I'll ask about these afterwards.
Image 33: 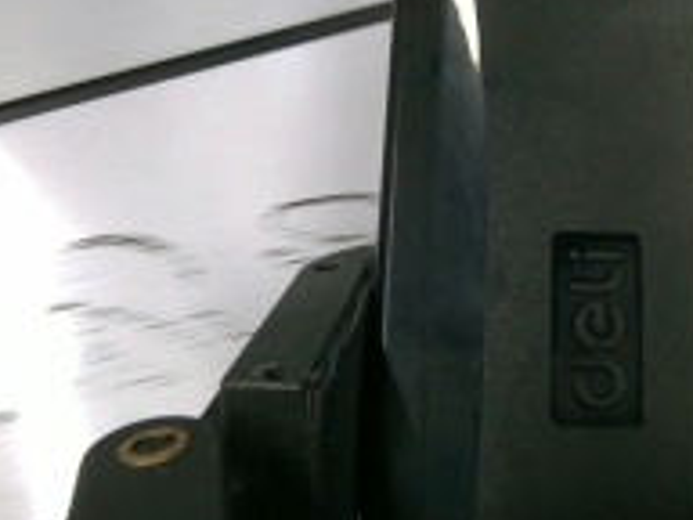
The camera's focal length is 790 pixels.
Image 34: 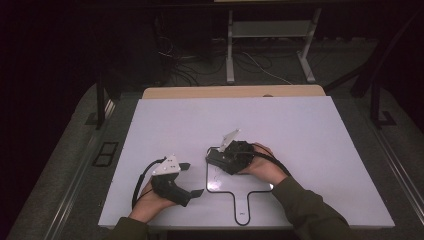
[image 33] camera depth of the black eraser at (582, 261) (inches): 3
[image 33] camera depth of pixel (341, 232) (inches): 5
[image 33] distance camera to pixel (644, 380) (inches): 3
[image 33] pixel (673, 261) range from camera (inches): 3
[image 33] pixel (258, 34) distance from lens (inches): 5
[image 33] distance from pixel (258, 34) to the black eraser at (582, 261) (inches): 3
